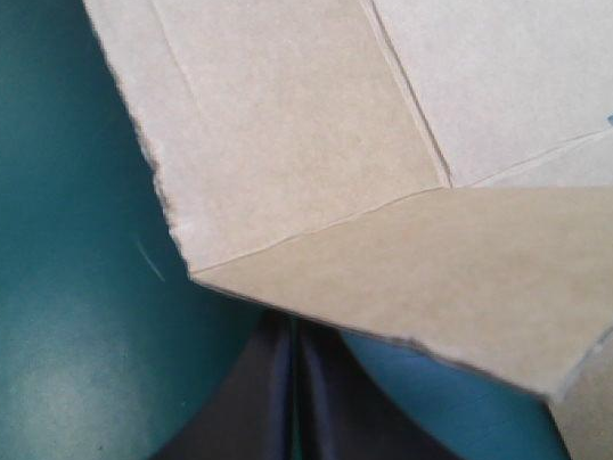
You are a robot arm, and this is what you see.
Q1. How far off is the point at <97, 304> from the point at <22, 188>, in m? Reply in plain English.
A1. The actual distance between the point at <22, 188> and the point at <97, 304> is close to 0.048 meters.

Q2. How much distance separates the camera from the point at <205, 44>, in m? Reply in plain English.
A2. The point at <205, 44> appears at a camera distance of 0.185 meters.

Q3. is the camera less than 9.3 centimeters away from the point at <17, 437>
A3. No

